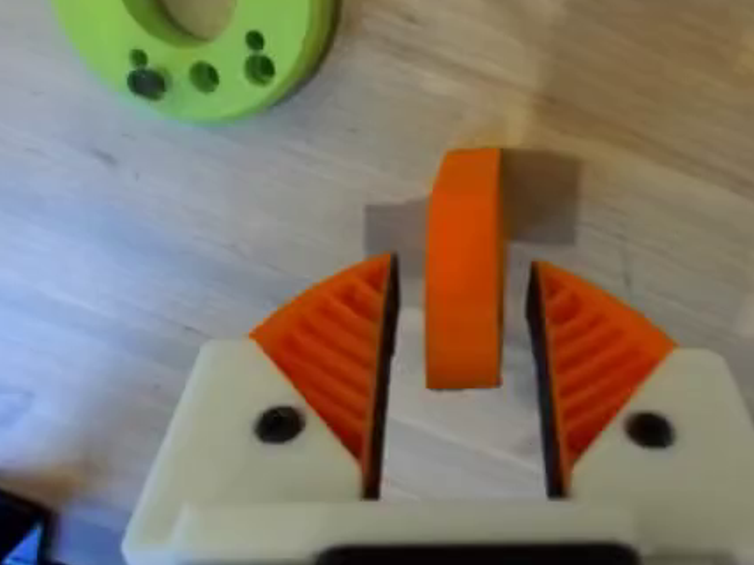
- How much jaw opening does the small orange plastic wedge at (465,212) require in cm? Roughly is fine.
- 2 cm
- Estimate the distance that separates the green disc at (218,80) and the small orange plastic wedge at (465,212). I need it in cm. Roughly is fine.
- 10 cm
